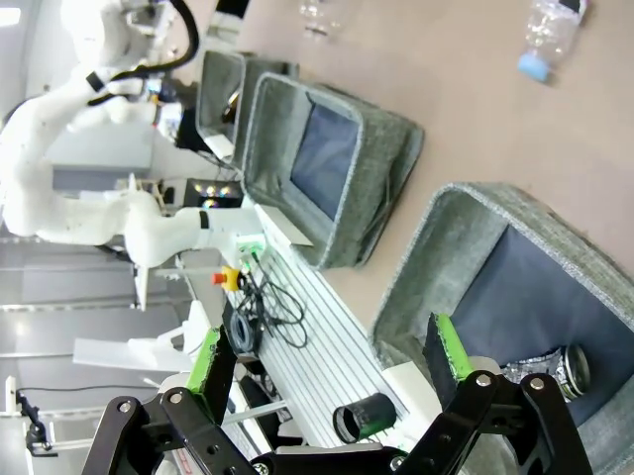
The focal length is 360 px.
**What's the straight distance from the spot at x=538, y=179 over to the spot at x=519, y=103 in m?**
0.086 meters

**For this image, determine the depth of the spot at x=538, y=179. In m, please.**
0.319 meters

**Work out how far the spot at x=188, y=140 is from the spot at x=49, y=375. In m, please.**
3.407 meters

